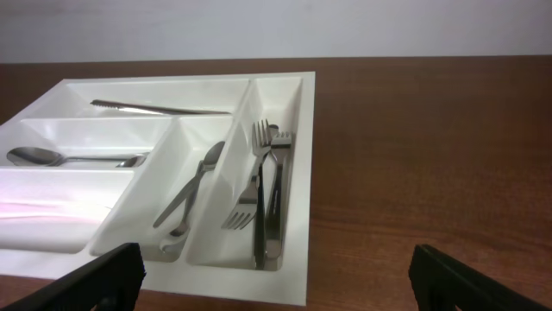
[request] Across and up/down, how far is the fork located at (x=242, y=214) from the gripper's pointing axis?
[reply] Move 32 millimeters left and 100 millimeters down.
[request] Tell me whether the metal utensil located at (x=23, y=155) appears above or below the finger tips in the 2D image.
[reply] The metal utensil located at (x=23, y=155) appears above the finger tips in the 2D image.
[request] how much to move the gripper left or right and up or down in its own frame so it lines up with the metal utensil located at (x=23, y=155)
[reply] It's 346 millimeters left and 89 millimeters down.
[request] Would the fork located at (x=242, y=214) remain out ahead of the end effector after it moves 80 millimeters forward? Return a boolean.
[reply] true
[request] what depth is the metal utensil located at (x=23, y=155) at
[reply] Looks like 382 millimeters.
